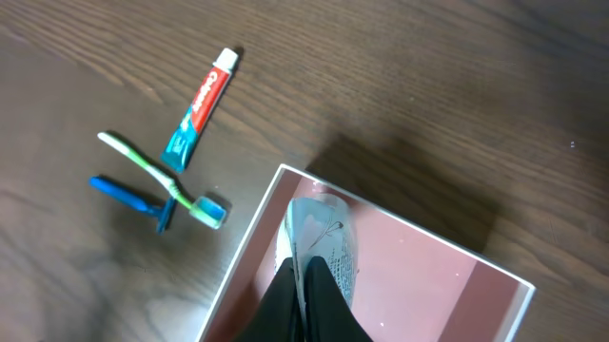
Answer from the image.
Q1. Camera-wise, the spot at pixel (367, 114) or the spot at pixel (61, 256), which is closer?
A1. The spot at pixel (367, 114) is closest.

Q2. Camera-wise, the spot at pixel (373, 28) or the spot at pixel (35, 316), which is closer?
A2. The spot at pixel (373, 28) is closest.

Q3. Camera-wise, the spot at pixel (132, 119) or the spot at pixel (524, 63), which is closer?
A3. The spot at pixel (524, 63) is closest.

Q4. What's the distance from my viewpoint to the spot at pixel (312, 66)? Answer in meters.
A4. It's 0.334 m away.

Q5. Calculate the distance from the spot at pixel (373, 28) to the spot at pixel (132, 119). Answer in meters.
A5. The distance is about 0.297 m.

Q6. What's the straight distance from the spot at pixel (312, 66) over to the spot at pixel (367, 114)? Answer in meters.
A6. Approximately 0.080 m.

